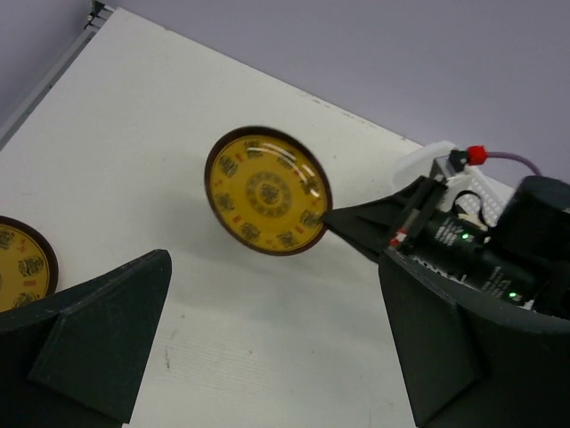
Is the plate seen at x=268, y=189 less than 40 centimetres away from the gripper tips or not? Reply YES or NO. YES.
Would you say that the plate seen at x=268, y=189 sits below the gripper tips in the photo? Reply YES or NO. NO.
